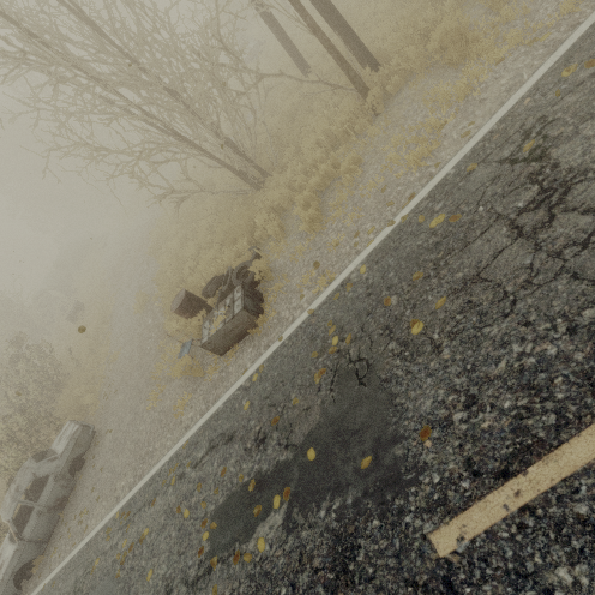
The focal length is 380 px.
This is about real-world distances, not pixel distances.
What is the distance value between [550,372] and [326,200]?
17.8ft

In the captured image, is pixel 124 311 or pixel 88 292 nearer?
pixel 124 311

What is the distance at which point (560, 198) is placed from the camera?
12.3ft

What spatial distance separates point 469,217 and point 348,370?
225 cm

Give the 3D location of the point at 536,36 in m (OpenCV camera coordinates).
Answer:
(3.29, -3.57, 5.55)

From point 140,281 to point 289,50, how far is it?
34.4ft

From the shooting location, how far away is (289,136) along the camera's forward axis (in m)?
10.0

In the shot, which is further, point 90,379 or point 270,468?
point 90,379

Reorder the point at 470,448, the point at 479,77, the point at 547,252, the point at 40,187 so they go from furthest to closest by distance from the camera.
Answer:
1. the point at 40,187
2. the point at 479,77
3. the point at 547,252
4. the point at 470,448

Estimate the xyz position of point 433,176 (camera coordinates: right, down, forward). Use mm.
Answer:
(1884, -1649, 5440)

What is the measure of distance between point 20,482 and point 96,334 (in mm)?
8623

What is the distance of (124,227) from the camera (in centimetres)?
2753

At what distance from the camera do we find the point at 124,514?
6950 mm

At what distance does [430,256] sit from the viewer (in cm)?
462

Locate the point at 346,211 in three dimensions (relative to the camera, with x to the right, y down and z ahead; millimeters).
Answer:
(860, -1495, 6909)

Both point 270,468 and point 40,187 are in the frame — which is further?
point 40,187

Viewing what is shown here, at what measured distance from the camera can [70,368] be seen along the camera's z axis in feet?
54.0

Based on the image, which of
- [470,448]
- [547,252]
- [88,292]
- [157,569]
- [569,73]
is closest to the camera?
[470,448]

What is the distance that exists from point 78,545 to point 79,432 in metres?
3.18

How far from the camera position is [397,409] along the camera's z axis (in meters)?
3.81

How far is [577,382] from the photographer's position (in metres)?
2.82

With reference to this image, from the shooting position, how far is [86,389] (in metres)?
13.8

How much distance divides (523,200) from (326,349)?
279 cm
